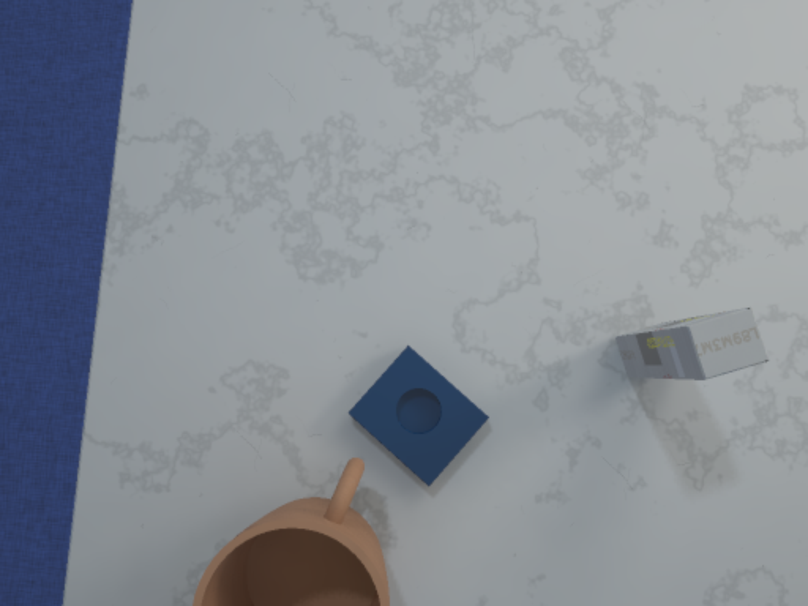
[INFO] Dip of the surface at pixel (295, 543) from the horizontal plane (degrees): 0 deg
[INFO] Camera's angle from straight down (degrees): 5 deg
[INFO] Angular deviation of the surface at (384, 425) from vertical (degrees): 90 deg
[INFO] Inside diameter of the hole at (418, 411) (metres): 0.03 metres
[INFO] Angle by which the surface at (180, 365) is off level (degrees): 0 deg
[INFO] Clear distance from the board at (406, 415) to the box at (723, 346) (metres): 0.09 metres
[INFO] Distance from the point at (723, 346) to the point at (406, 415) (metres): 0.18 metres
